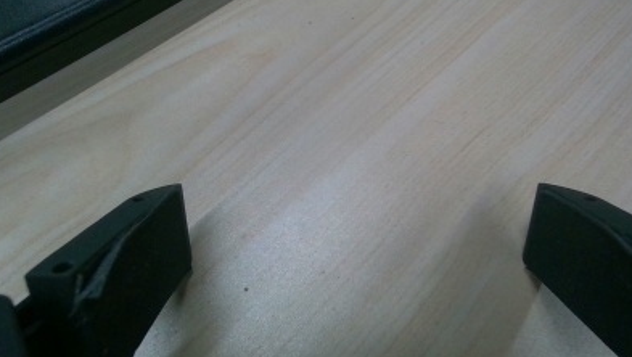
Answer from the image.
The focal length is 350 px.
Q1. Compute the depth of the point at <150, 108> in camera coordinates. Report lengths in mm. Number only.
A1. 153

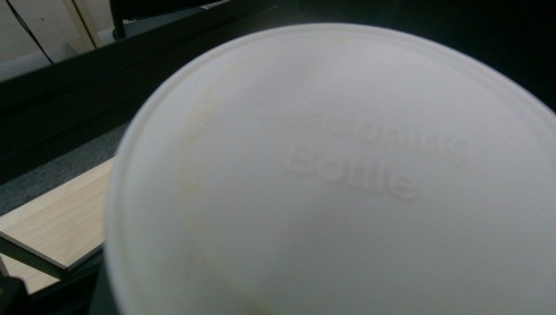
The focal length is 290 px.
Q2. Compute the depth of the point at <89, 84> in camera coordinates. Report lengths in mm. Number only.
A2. 295

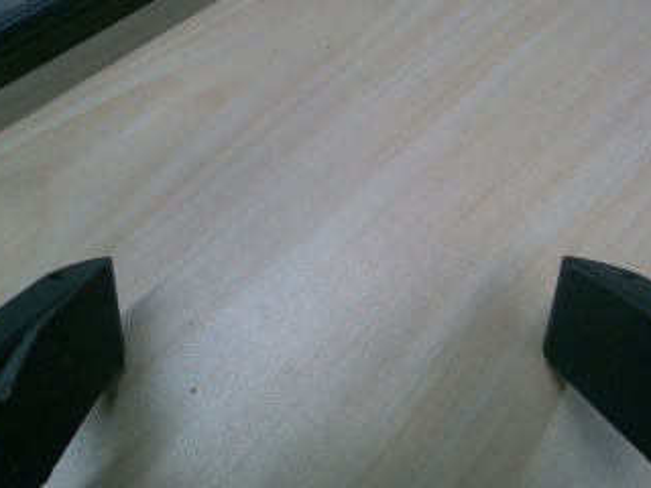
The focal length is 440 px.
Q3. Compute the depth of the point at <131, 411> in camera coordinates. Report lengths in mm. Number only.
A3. 112

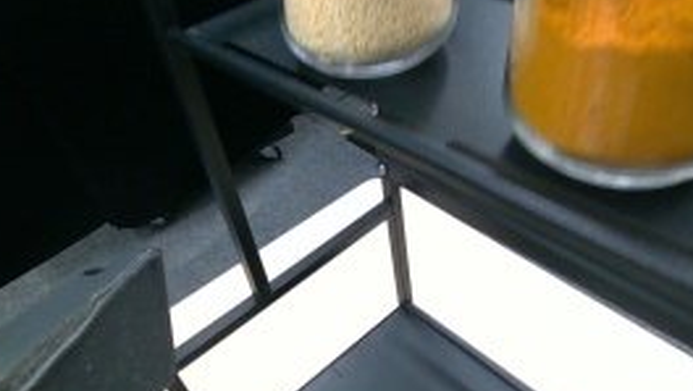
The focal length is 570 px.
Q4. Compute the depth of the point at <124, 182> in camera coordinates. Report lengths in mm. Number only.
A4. 1395

